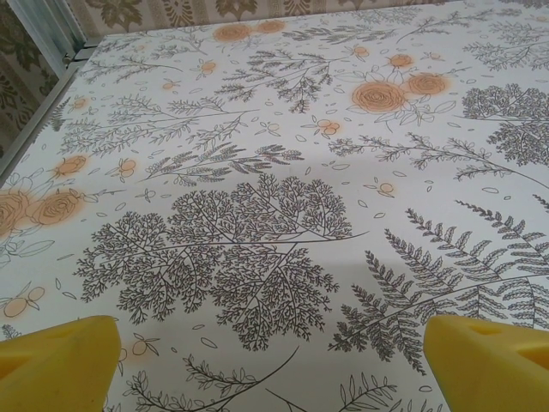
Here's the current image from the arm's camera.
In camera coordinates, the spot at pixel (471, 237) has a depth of 176 millimeters.
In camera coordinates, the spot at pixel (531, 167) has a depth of 201 millimeters.
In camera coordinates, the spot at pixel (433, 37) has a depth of 304 millimeters.
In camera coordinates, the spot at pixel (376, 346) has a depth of 147 millimeters.
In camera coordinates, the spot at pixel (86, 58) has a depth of 377 millimeters.
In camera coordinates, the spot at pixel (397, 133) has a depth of 230 millimeters.
